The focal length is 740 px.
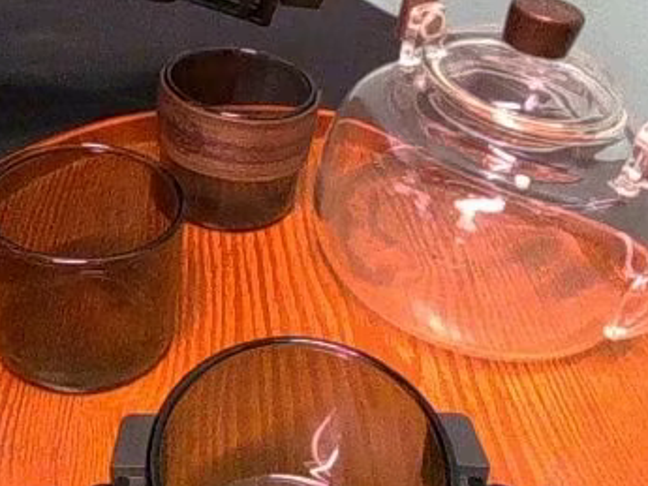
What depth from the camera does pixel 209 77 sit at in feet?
1.125

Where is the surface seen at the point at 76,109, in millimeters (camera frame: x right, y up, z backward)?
(-138, 74, -399)

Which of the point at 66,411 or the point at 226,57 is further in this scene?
the point at 226,57

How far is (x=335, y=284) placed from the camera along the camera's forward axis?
0.312m

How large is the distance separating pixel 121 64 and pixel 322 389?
0.328 m

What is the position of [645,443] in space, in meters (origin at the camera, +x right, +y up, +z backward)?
(0.113, -0.071, -0.271)

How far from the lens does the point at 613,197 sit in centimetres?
25.8

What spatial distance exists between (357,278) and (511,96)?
87mm

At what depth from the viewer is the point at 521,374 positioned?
0.949 ft

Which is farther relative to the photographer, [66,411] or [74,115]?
[74,115]

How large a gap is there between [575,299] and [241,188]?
0.138 metres

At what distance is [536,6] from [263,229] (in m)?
0.146

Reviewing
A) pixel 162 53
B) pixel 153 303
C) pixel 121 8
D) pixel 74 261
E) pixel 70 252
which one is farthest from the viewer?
pixel 121 8

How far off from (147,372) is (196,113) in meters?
0.105

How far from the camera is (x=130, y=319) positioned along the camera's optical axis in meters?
0.232

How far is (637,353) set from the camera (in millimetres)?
309

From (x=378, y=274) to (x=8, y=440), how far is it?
139 millimetres

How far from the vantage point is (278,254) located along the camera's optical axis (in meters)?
0.323

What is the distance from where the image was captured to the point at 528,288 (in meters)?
0.263

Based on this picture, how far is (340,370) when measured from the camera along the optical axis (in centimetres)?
18.8

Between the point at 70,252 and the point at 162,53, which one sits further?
the point at 162,53

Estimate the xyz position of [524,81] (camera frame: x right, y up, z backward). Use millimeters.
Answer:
(72, 58, -269)

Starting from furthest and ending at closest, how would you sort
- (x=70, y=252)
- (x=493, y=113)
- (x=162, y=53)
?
(x=162, y=53), (x=70, y=252), (x=493, y=113)
